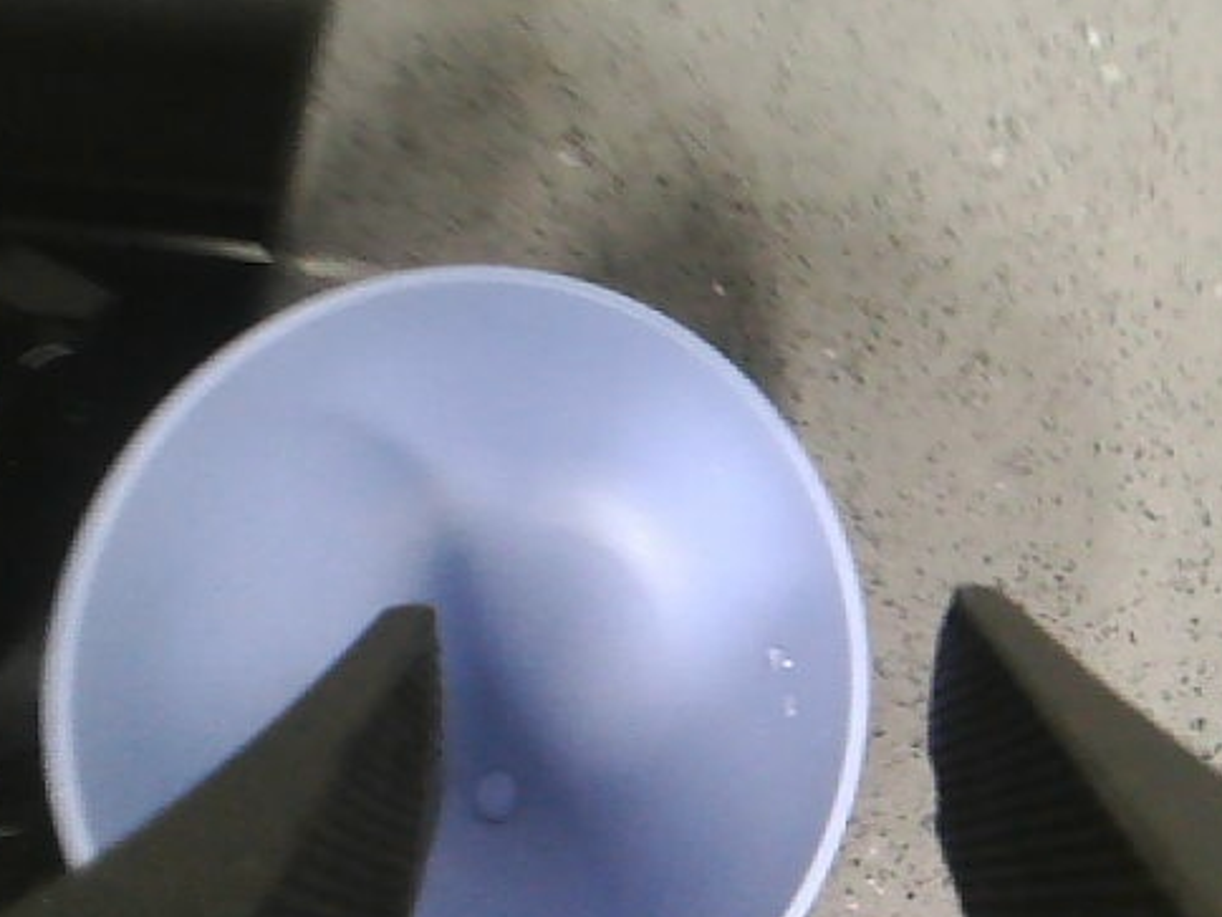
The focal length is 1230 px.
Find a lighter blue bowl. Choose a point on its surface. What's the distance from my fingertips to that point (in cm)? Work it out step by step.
Where the fingertips would meet: pixel (706, 685), depth ≈ 11.7 cm
Lighter blue bowl: pixel (496, 445), depth ≈ 28.4 cm
Ahead = object depth - fingertip depth = 28.4 - 11.7 = 16.7 cm
Right of the fingertips ≈ -4.7 cm
Down from the fingertips ≈ -1.0 cm
Straight-line distance = √(ahead² + right² + down²) = √(16.7² + (-4.7)² + (-1.0)²) = 17.4 cm
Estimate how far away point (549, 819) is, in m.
0.273
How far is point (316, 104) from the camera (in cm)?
33.4
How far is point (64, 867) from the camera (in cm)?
28.6
